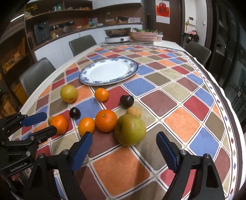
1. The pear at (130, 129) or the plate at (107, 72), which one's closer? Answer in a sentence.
The pear is closer to the camera.
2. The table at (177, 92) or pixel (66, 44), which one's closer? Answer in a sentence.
The table at (177, 92) is closer to the camera.
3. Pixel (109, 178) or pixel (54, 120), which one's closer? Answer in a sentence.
Pixel (109, 178) is closer to the camera.
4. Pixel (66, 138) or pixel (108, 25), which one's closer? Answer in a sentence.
Pixel (66, 138) is closer to the camera.
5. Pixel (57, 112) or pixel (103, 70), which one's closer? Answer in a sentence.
Pixel (57, 112) is closer to the camera.
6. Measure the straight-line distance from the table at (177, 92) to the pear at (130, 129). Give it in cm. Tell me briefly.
Close to 19 cm.
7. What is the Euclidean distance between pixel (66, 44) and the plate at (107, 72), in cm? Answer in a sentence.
The distance is about 114 cm.
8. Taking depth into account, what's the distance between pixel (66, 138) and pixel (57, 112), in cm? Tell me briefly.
Around 9 cm, point to point.
